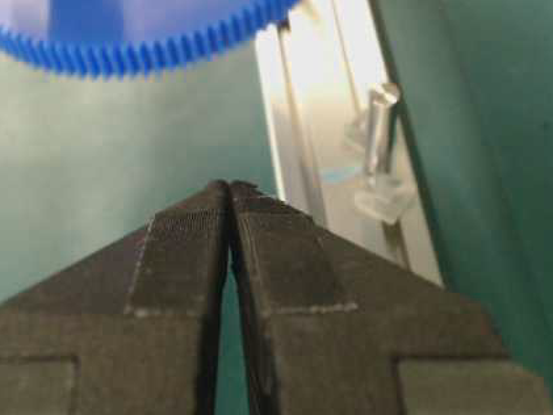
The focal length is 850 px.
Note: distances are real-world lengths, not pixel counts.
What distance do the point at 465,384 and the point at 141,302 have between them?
0.121ft

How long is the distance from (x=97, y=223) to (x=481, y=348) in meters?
0.297

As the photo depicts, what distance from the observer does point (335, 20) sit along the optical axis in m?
0.387

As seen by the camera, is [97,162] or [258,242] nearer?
[258,242]

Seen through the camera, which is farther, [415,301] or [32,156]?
[32,156]

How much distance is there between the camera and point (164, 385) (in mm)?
81

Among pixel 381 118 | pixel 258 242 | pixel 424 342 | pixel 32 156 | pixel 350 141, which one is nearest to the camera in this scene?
pixel 424 342

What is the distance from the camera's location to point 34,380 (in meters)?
0.079

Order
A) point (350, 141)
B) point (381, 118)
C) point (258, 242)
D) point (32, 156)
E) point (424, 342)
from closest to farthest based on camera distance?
point (424, 342) < point (258, 242) < point (381, 118) < point (350, 141) < point (32, 156)

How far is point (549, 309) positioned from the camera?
0.336 metres

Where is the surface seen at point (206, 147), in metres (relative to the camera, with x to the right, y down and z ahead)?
(-0.031, -0.027, 0.383)

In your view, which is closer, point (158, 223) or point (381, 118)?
point (158, 223)

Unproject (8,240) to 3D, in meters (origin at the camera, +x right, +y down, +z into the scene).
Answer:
(-0.117, 0.015, 0.366)

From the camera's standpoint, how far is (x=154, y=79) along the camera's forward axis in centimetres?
40.4

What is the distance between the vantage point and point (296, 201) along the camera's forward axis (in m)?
0.346

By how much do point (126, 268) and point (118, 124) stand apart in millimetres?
293

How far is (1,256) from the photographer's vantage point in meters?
0.363

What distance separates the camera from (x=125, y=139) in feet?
1.273

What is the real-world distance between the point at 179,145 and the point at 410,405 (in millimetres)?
313

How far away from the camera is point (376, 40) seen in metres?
0.382

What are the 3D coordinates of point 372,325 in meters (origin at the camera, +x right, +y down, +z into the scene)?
(0.010, 0.013, 0.093)

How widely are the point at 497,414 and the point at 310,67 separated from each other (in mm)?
307
